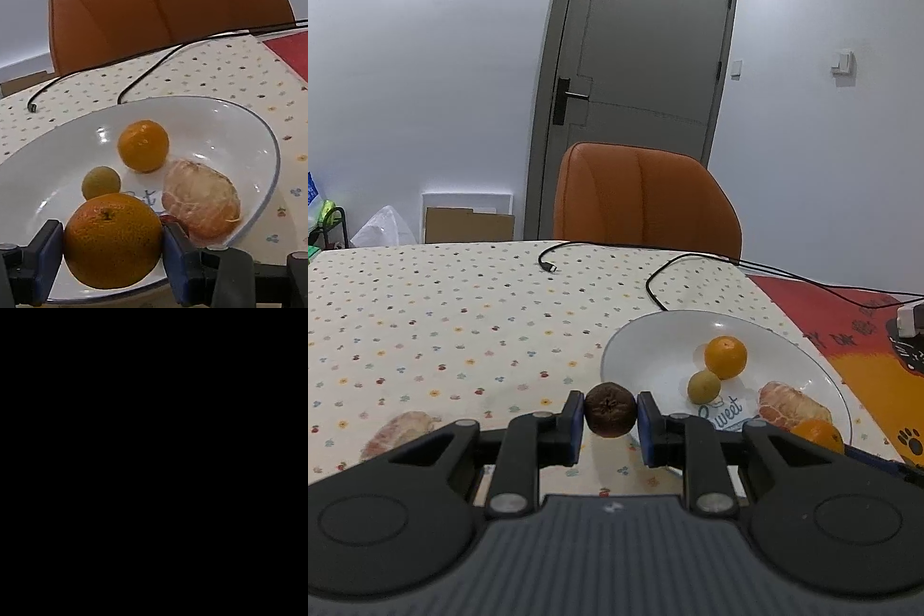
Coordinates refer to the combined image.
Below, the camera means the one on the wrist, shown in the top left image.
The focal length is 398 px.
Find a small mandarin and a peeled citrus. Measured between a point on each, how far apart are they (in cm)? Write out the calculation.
Small mandarin: pixel (142, 146), depth ≈ 28.0 cm
Peeled citrus: pixel (201, 201), depth ≈ 20.8 cm
Gap in the image plane ≈ 3.8 cm
Depth gap = 28.0 − 20.8 = 7.2 cm
Distance = √(gap in the image plane² + depth gap²) = √(3.8² + 7.2²) = 8.1 cm
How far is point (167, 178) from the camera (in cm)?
24.2
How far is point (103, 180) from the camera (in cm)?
26.7
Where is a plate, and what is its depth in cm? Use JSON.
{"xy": [8, 204], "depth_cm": 27.6}
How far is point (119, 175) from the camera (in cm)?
29.8
